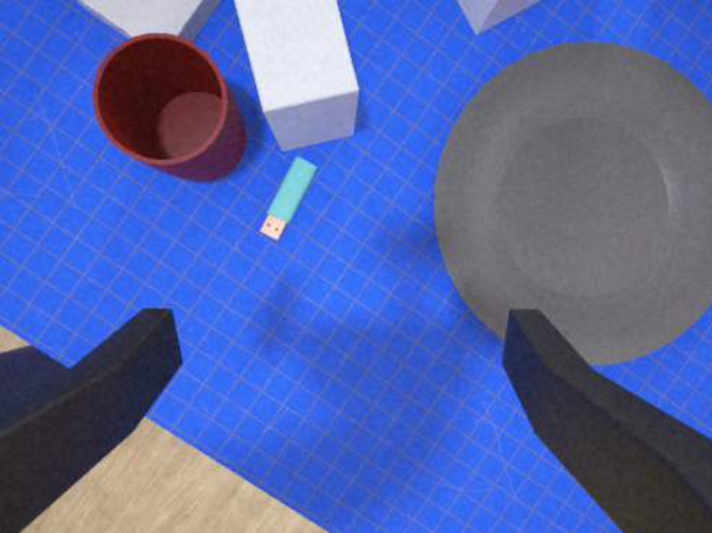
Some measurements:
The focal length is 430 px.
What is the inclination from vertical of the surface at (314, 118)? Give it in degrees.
0 degrees
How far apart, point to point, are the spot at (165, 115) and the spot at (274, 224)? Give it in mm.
91 mm
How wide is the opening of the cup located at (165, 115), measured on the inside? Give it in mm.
57 mm
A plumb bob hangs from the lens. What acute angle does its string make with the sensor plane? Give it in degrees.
87 degrees
